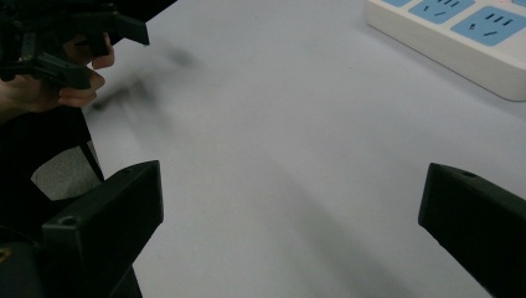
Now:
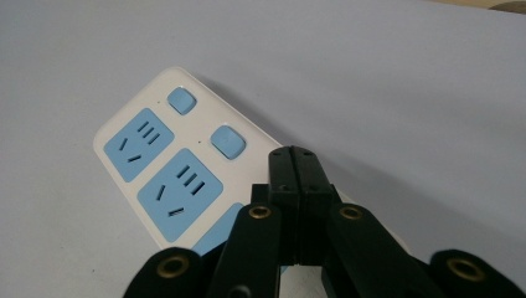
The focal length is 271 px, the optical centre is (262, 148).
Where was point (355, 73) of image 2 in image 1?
out of view
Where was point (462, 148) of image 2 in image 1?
out of view
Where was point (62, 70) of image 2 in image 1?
out of view
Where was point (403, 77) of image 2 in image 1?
out of view
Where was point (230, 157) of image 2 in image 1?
out of view
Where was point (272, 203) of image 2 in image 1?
on the gripper
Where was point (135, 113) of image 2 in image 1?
out of view
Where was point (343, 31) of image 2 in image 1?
out of view
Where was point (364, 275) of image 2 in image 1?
on the gripper
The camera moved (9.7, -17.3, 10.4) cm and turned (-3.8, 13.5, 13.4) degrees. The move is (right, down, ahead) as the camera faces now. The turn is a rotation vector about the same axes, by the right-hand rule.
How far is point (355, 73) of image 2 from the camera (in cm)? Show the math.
Match in image 1: out of view, so can't triangulate
Estimated depth ≈ 16.2 cm
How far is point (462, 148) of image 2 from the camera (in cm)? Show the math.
Match in image 1: out of view, so can't triangulate
Estimated depth ≈ 12.9 cm
